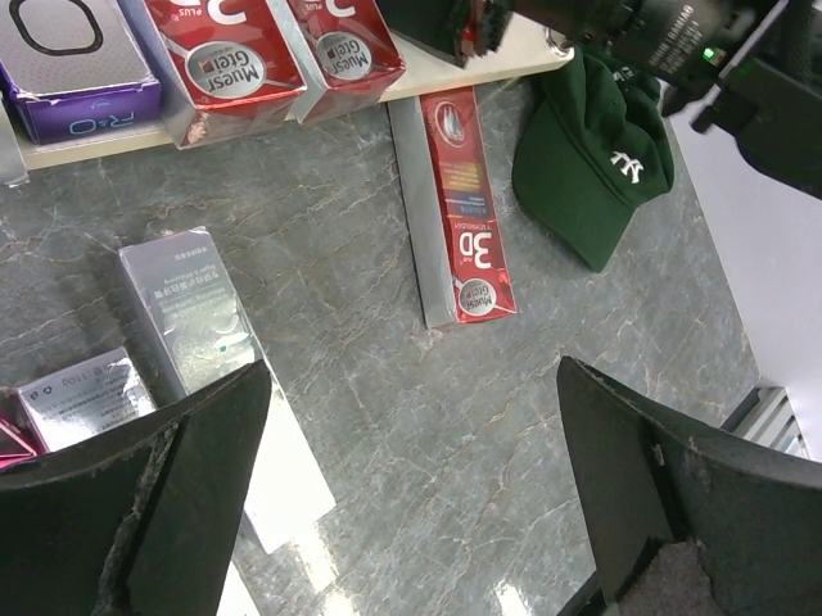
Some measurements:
Gripper tips nearest to the cream board at <523, 54> or the red toothpaste box at <464, 276>? -> The red toothpaste box.
tcp to the silver toothpaste box at <201, 334> along the approach axis, how far -> 7.2 cm.
Left or right: which way must the jaws travel to line up with the purple box at <78, 80>? -> Left.
quick check: the silver toothpaste box at <201, 334> left or right of the tool tip -> Left.
Is the green cap sitting left or right of the fingertips? -> Right.
camera to the purple box at <78, 80> distance pls -> 18.2 cm.
